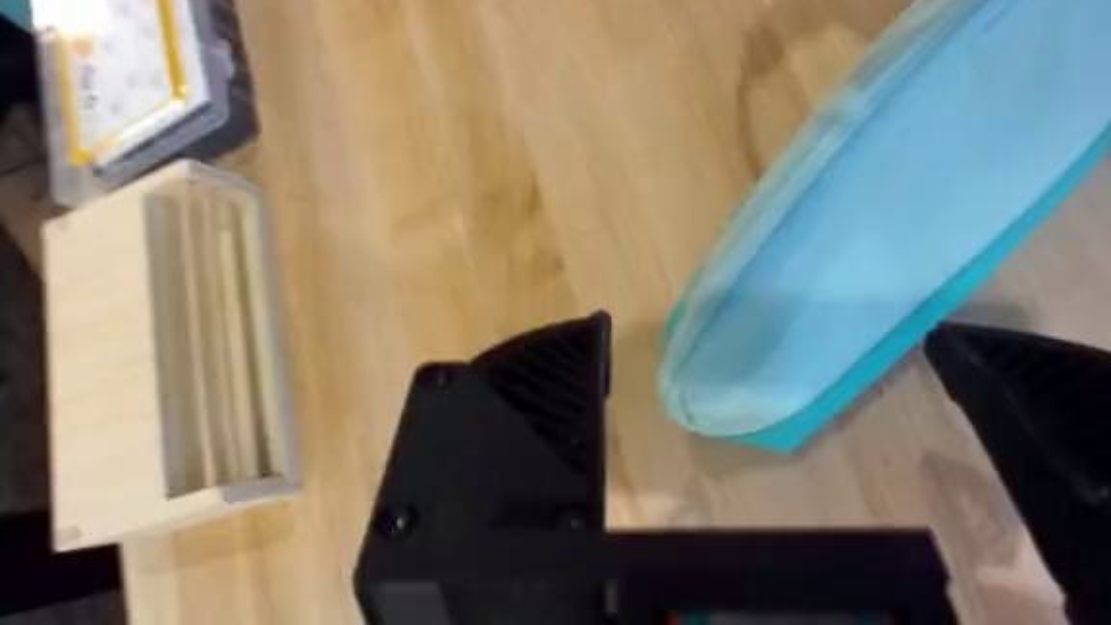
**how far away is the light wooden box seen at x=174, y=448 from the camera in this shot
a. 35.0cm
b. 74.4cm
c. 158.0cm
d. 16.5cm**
a.

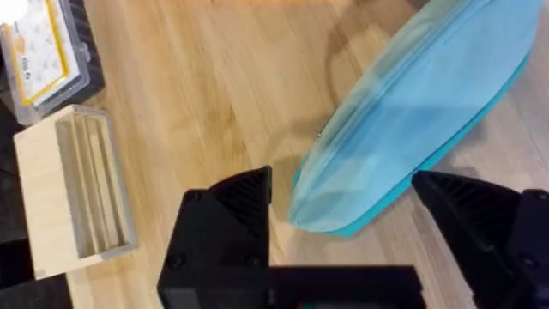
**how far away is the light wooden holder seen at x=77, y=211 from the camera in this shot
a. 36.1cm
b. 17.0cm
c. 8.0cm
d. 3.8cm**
a.

